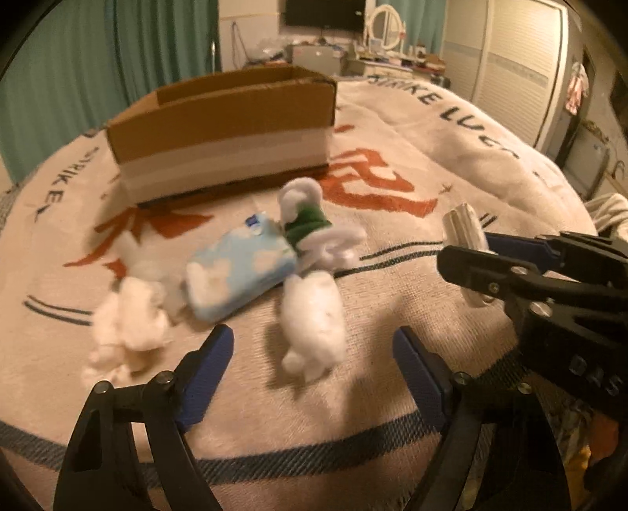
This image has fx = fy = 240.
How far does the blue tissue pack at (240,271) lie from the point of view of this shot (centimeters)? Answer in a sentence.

As far as I can tell, the blue tissue pack at (240,271) is 14.6 cm from the camera.

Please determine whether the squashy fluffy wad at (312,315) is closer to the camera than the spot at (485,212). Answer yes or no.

Yes

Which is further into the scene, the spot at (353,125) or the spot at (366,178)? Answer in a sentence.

Between the spot at (366,178) and the spot at (353,125), the one that lies farther from the camera is the spot at (353,125).

